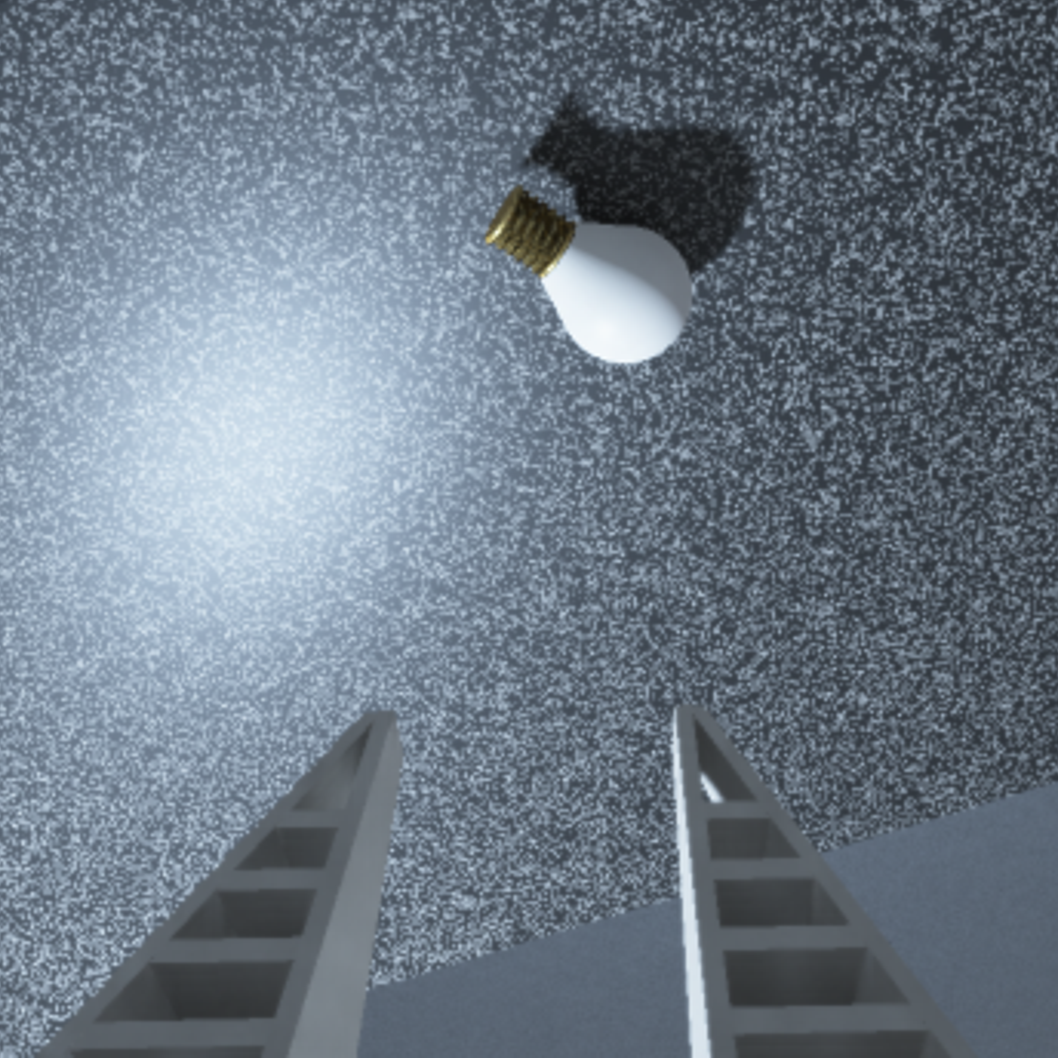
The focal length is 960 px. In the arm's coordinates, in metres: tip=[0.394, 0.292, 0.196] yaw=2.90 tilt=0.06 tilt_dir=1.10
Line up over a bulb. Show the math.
Bulb: pixel (601, 278)
Going straight down, the gripper lands at: (579, 198)
Error right in the image ≈ 0.006 m
Error up in the image ≈ -0.009 m
Image right, in the arm's axes = (cos(yaw), sin(yaw)) = (cos(2.90), sin(2.90)) = (-0.971, 0.239)
Image up, in the arm's axes = (-sin(yaw), cos(yaw)) = (-0.239, -0.971)
Move = error right × image right + error up × image up = 0.006 × (-0.971, 0.239) + (-0.009) × (-0.239, -0.971) = (-0.004, 0.010) m
Target = tip + move = (0.394, 0.292) + (-0.004, 0.010) = (0.390, 0.302) m
Length of the move = √((-0.004)² + 0.010²) = 0.011 m
Already lined up (within 0.02 m)? 0.011 < 0.02, so yes
